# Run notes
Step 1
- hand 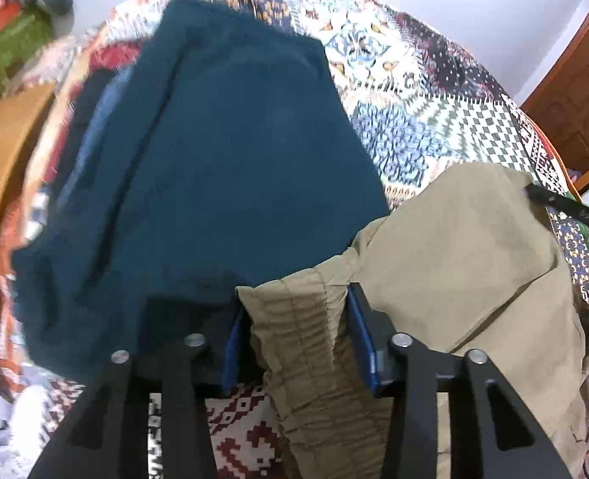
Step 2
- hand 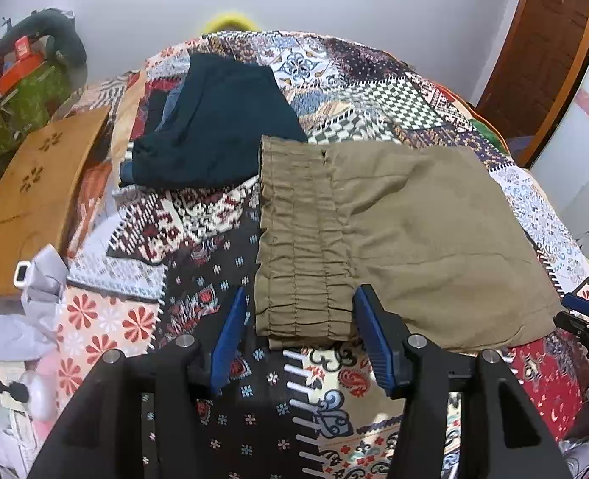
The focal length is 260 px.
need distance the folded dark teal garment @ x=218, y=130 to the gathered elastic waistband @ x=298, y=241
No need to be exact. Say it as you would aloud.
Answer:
twenty-eight centimetres
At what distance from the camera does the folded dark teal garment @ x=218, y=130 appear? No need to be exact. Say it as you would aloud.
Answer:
thirty-five centimetres
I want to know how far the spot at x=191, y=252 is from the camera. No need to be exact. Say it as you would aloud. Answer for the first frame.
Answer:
thirteen centimetres
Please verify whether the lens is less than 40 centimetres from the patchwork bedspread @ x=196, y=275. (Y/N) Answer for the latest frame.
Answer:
Y
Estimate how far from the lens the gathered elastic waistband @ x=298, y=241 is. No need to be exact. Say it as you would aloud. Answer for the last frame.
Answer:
fifteen centimetres
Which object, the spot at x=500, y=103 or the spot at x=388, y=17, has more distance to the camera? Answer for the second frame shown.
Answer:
the spot at x=500, y=103
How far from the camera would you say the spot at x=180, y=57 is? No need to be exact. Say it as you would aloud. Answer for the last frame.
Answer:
forty-eight centimetres
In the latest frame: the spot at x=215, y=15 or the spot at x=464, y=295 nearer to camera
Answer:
the spot at x=464, y=295
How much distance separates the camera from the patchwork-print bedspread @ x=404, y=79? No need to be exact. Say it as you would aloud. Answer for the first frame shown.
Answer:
thirty centimetres
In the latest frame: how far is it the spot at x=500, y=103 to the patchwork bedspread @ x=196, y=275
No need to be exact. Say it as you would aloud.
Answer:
two hundred forty-eight centimetres
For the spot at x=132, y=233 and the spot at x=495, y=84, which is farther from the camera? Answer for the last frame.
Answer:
the spot at x=495, y=84
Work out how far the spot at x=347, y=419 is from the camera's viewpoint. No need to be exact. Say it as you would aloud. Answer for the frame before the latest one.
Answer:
nine centimetres
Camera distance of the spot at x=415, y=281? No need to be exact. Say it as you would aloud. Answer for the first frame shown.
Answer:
twelve centimetres
